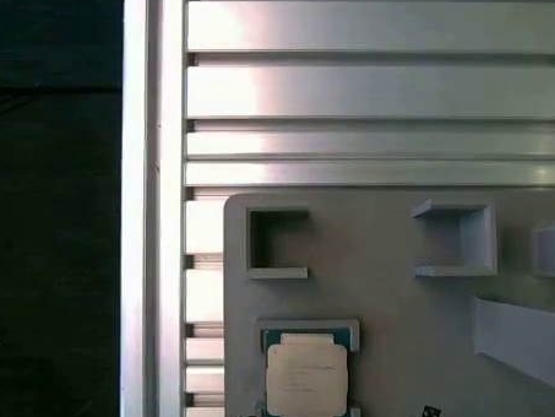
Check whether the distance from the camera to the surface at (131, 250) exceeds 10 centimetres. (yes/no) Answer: yes
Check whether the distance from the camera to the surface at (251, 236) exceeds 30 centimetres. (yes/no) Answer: no
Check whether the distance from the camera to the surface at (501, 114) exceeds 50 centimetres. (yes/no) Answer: no
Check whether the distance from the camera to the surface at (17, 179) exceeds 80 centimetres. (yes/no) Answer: yes
